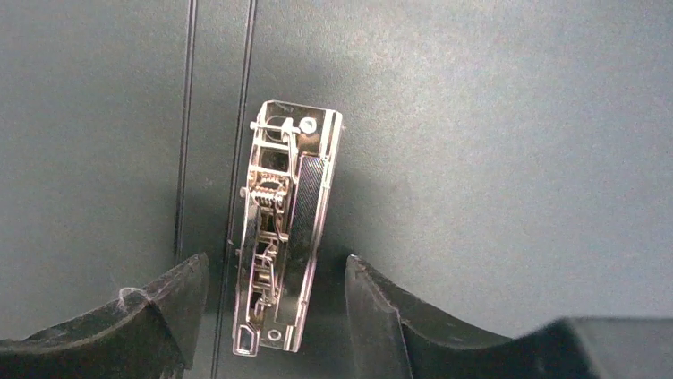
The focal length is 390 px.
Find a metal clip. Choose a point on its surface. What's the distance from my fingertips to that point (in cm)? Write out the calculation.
Where the fingertips would meet: pixel (273, 265), depth ≈ 14.9 cm
Metal clip: pixel (297, 130), depth ≈ 13.5 cm
Ahead = object depth − fingertip depth = 13.5 − 14.9 = -1.4 cm
Right of the fingertips ≈ 0.9 cm
Down from the fingertips ≈ -4.8 cm
Straight-line distance = √(ahead² + right² + down²) = √((-1.4)² + 0.9² + (-4.8)²) = 5.1 cm
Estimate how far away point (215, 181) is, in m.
0.14
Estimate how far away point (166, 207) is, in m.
0.15
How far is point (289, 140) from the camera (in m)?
0.14
